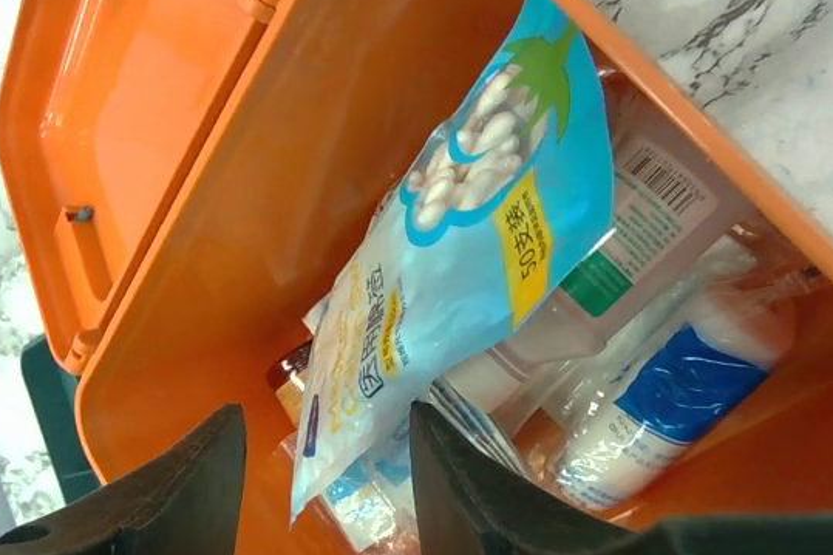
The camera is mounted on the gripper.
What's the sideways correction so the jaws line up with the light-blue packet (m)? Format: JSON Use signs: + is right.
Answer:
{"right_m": 0.037}
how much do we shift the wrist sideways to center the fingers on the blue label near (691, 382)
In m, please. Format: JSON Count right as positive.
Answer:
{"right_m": 0.106}
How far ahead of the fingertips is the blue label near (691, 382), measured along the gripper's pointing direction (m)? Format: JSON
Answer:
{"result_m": 0.022}
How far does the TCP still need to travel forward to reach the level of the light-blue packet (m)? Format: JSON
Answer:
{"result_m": 0.021}
